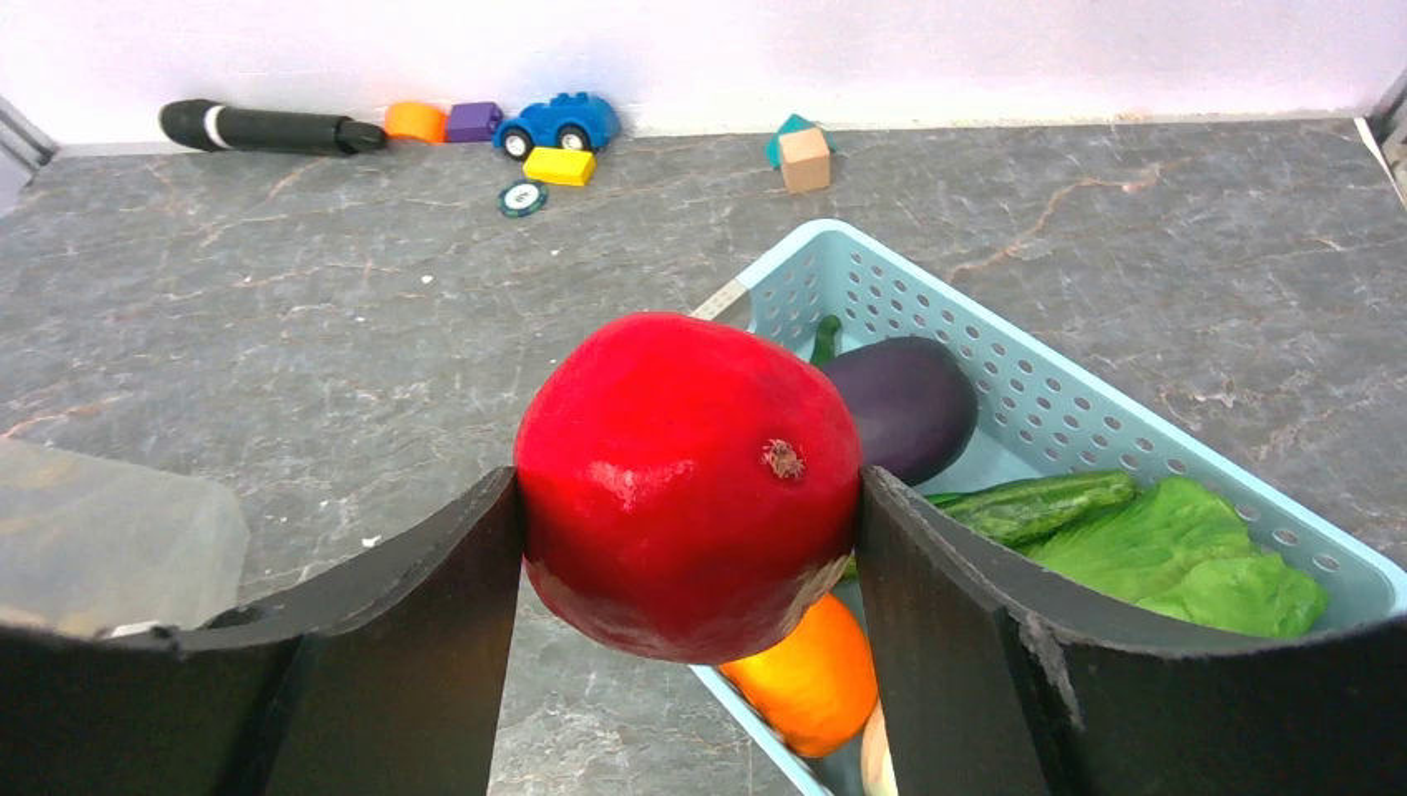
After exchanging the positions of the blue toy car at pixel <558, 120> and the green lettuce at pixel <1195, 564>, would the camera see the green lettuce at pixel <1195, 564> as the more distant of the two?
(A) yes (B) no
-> (A) yes
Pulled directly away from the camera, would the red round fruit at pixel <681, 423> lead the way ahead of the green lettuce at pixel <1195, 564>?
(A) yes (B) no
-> (B) no
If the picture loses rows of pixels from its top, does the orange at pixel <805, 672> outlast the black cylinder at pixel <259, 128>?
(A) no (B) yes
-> (B) yes
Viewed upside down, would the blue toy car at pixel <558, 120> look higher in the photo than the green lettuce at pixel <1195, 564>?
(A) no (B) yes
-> (A) no
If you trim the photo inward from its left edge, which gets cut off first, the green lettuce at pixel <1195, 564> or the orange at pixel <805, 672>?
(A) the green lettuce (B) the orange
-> (B) the orange
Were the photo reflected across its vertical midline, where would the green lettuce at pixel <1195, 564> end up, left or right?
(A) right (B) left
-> (B) left
